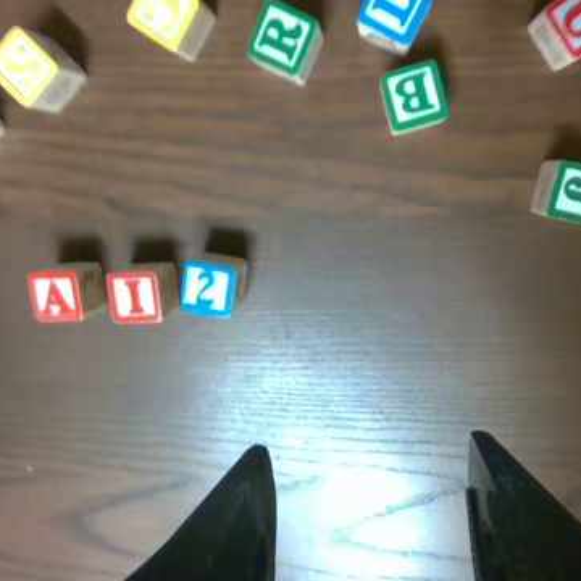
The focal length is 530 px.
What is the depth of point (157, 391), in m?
0.348
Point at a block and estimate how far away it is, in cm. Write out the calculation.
Pixel: (31, 66)
Edges: (11, 95), (59, 47)
Apparent span = √((59 - 11)² + (95 - 47)²) = 68 px
True span ≈ 3.7 cm
Distance = focal length × true span / apparent span = 530 × 3.7 / 68 = 28.8 cm
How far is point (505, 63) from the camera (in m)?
0.293
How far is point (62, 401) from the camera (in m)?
0.353
